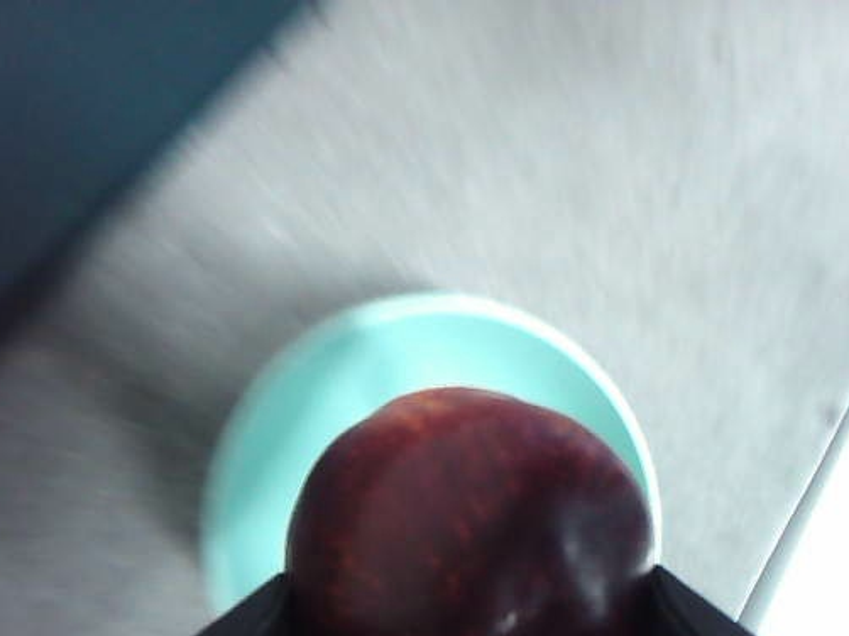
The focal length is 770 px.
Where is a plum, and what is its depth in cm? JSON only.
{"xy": [474, 581], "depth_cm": 9.7}
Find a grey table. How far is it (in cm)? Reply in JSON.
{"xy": [629, 185], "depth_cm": 30.0}
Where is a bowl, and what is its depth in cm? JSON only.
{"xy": [259, 457], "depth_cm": 20.8}
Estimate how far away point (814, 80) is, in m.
0.336
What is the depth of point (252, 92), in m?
0.265
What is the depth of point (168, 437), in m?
0.238
